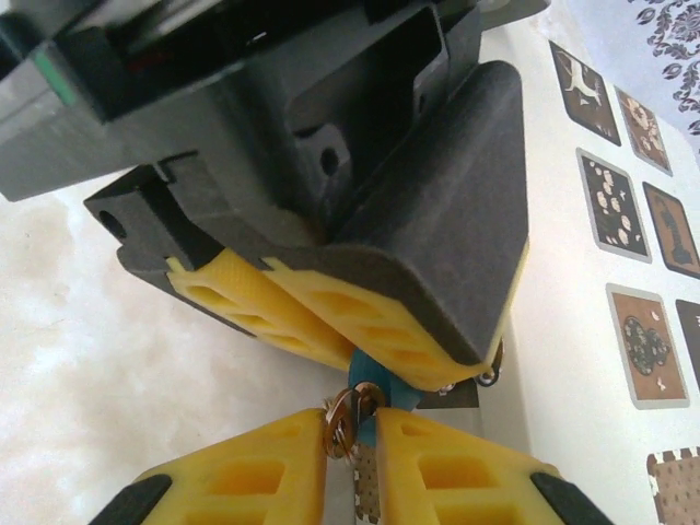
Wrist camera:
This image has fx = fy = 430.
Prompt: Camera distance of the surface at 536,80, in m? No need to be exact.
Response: Maybe 0.15 metres.

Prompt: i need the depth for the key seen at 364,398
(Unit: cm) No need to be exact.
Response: The key seen at 364,398 sits about 9 centimetres away.

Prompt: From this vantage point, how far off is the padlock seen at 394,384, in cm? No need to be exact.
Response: It's roughly 9 centimetres from the lens.

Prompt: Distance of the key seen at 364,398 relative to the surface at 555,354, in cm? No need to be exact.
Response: I'd say 5 centimetres.

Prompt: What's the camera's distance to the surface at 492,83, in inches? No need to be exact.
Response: 3 inches or so.

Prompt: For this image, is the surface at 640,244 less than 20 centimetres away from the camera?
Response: Yes.

